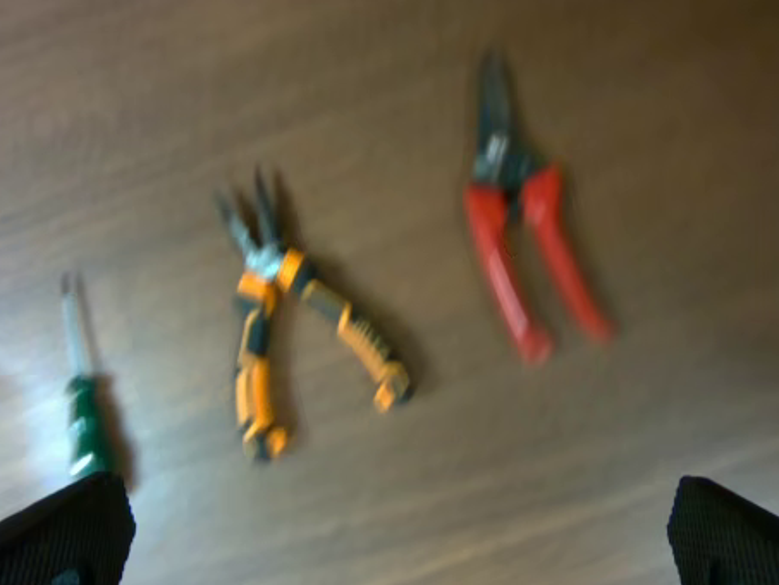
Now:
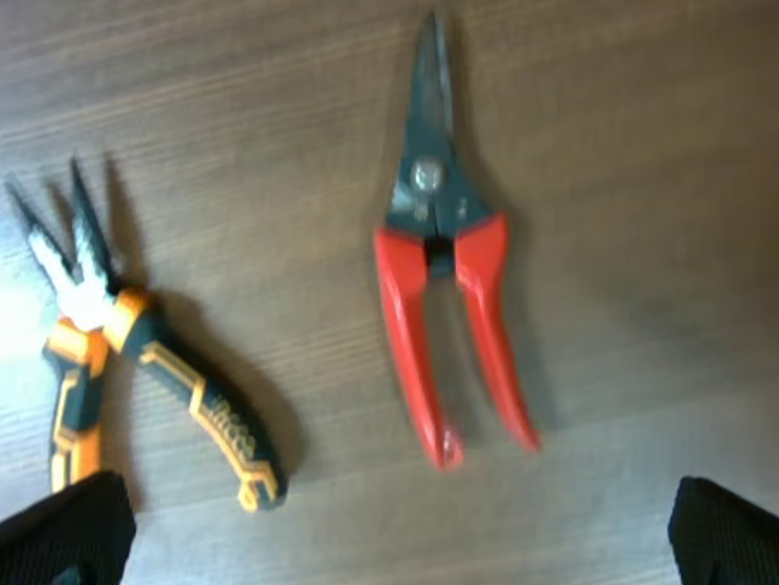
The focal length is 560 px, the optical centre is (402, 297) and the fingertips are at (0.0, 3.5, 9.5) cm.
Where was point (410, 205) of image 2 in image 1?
[487, 170]
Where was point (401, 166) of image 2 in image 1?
[479, 143]
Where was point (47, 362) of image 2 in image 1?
[234, 309]
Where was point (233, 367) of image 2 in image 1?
[368, 307]
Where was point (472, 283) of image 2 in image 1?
[539, 213]
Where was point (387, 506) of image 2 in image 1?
[491, 406]
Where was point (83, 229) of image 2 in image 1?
[262, 212]
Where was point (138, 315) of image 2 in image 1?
[301, 263]
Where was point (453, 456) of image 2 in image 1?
[539, 351]
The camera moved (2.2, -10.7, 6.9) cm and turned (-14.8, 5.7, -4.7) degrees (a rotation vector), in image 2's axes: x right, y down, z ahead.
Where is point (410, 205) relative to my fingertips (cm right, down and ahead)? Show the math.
Same point in image 1: (487, 170)
Lens distortion: small
With the camera's turn undone = (487, 170) rotated by (14.8, -5.7, 4.7) degrees = (453, 13)
Shift in y = 13 − 205 = -192 px
Pixels from centre = 13 − 297 = -284 px
Depth = (focal length × move down − pixels from centre × move ahead) / shift = (560 × (-10.7) − (-284) × 6.9) / (-192) = (-5992 − (-1959.6)) / (-192) = -4032.4 / (-192) = 21.0 cm
Right of the camera = (x − centre x) × depth / focal length = (410 − 402) × 21.0 / 560 = 0.3 cm
Down from the camera = (y − centre y) × depth / focal length = (205 − 297) × 21.0 / 560 = -3.5 cm
Offset = (right, down, depth) − fingertips = (0.3, -3.5, 21.0) − (0.0, 3.5, 9.5) = (0.3, -7.0, 11.5) cm
Between the fingers? no
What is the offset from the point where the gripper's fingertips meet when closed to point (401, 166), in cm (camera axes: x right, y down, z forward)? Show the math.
Same point in image 1: (479, 143)
Lens distortion: small
With the camera's turn undone = (479, 143) rotated by (14.8, -5.7, 4.7) degrees = (448, -20)
Shift in y = -20 − 166 = -186 px
Pixels from centre = -20 − 297 = -317 px
Depth = (focal length × move down − pixels from centre × move ahead) / shift = (560 × (-10.7) − (-317) × 6.9) / (-186) = (-5992 − (-2187.3)) / (-186) = -3804.7 / (-186) = 20.5 cm
Right of the camera = (x − centre x) × depth / focal length = (401 − 402) × 20.5 / 560 = 0.0 cm
Down from the camera = (y − centre y) × depth / focal length = (166 − 297) × 20.5 / 560 = -4.8 cm
Offset = (right, down, depth) − fingertips = (0.0, -4.8, 20.5) − (0.0, 3.5, 9.5) = (0.0, -8.3, 11.0) cm
Between the fingers? no
